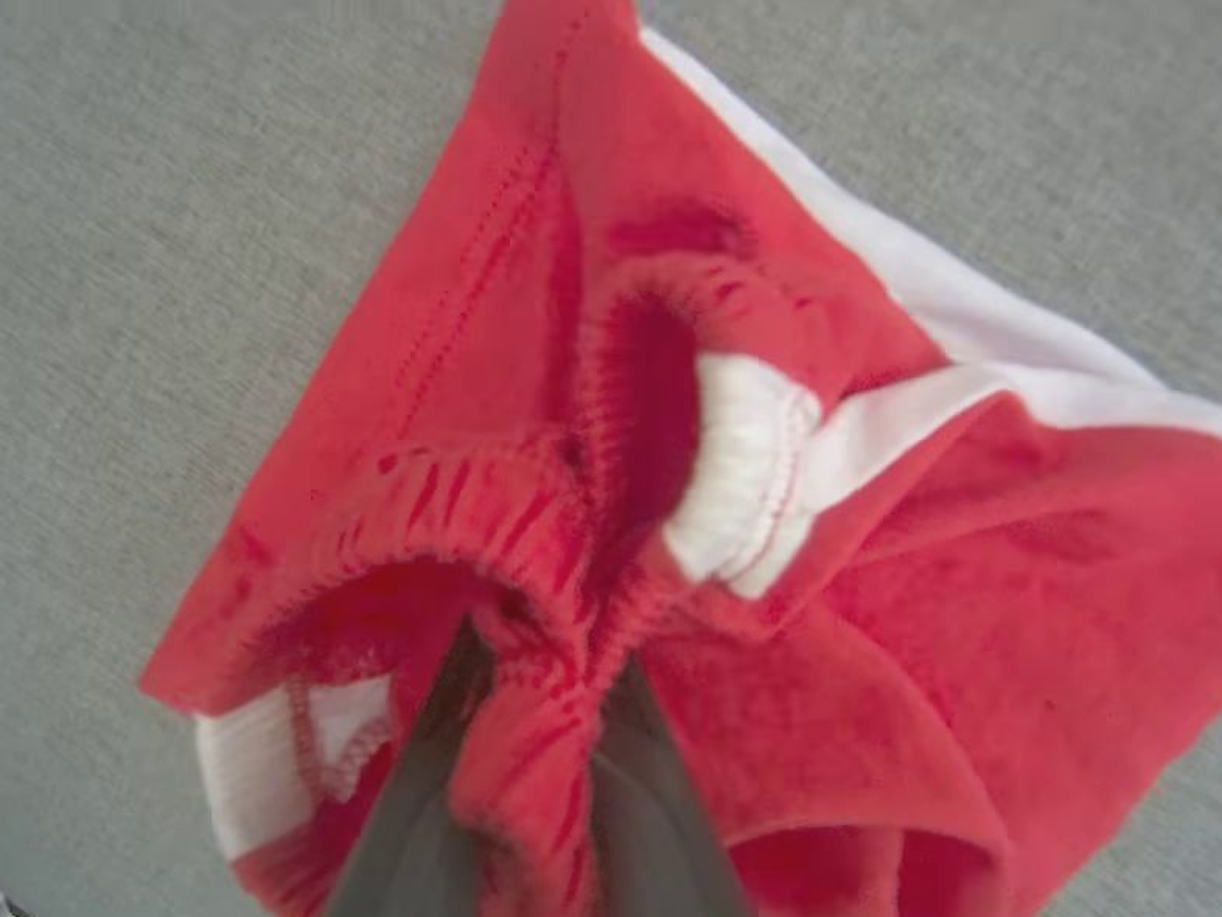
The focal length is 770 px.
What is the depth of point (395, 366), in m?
0.150
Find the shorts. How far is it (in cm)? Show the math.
Position in the image: (916, 613)
Endpoints: (313, 380), (1089, 860)
Size in the image = √((1089 − 313)² + (860 − 380)²) = 912 px
Actual size ≈ 17.0 cm
Distance = focal length × actual size / size in the image = 770 × 17.0 / 912 = 14.4 cm
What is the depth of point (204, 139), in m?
0.153
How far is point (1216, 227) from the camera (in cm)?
13.4
